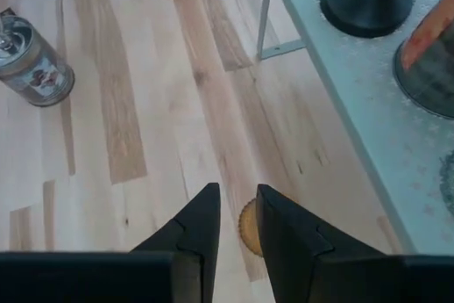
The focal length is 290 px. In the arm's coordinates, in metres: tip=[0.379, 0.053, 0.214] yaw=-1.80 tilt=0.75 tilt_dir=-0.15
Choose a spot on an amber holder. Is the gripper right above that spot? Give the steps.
Amber holder: at (248, 226)
Spot straight below the gripper: (237, 238)
Offset right in the picture ≈ 0.013 m
Offset up in the picture ≈ 0.013 m
Picture right, in the arm's axes = (cos(yaw), sin(yaw)) = (cos(-1.80), sin(-1.80)) = (-0.227, -0.974)
Picture up, in the arm's axes = (-sin(yaw), cos(yaw)) = (0.974, -0.227)
Move = offset right * picture right + offset up * picture up = 0.013 * (-0.227, -0.974) + 0.013 * (0.974, -0.227) = (0.010, -0.016) m
Target = tip + move = (0.379, 0.053) + (0.010, -0.016) = (0.389, 0.037) m
Distance to move = sqrt(0.010^2 + (-0.016)^2) = 0.019 m
Lined up (within 0.02 m)? 0.019 < 0.02, so yes
